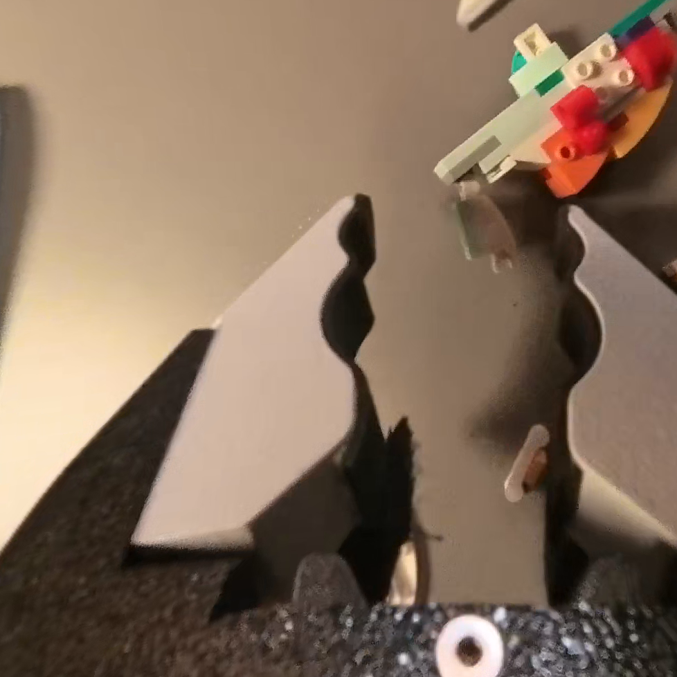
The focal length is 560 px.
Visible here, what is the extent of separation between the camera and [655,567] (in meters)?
0.062

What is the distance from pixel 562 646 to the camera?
2.00 inches

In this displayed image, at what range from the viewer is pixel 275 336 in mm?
96

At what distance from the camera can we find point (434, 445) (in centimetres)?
16.4

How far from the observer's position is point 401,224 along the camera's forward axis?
6.62 inches

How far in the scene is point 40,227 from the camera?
201 mm

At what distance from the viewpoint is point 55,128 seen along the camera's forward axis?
201 millimetres

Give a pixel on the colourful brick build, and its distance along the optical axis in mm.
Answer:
(575, 119), 124 mm

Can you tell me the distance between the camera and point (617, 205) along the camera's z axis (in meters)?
0.150
